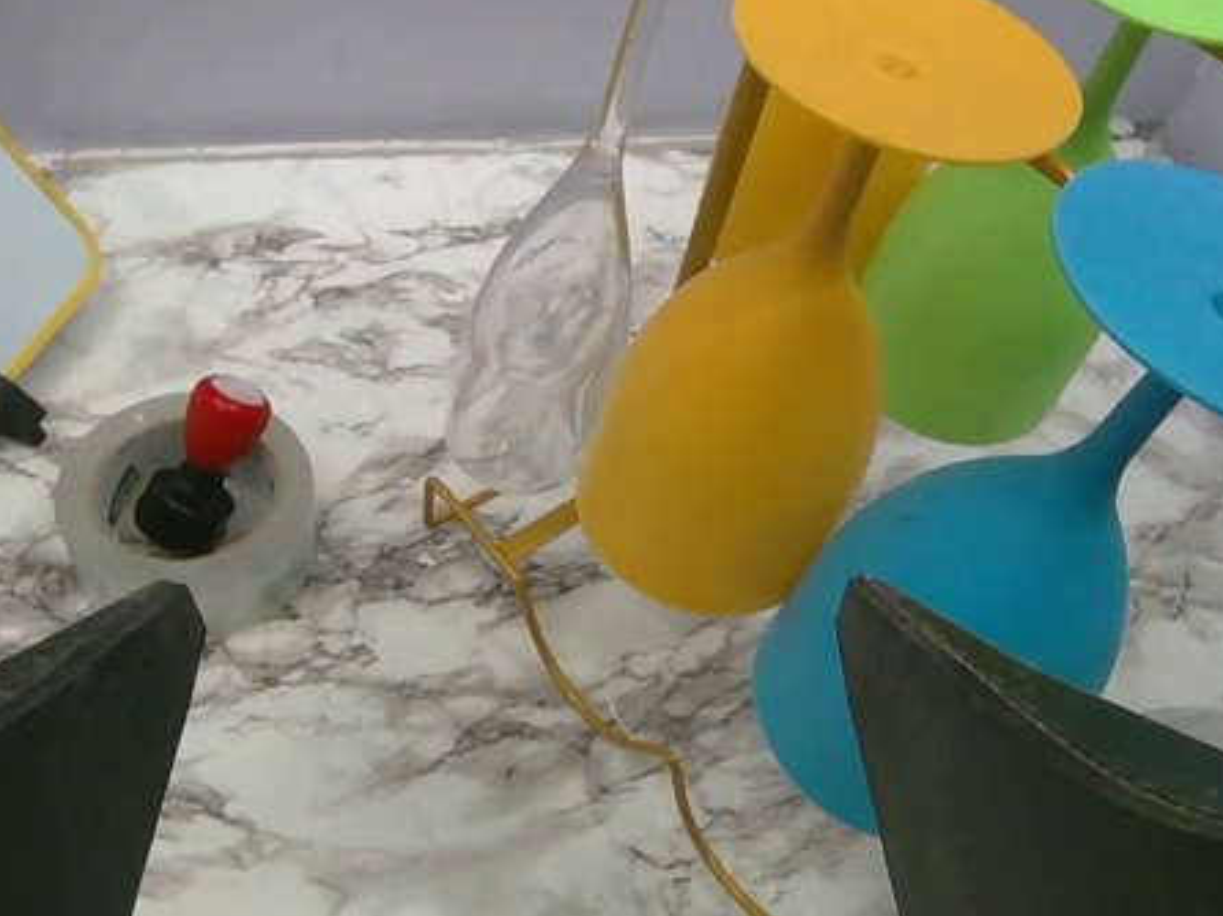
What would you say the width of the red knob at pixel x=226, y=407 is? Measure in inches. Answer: 1.3 in wide.
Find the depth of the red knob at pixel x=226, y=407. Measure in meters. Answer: Its depth is about 0.461 m.
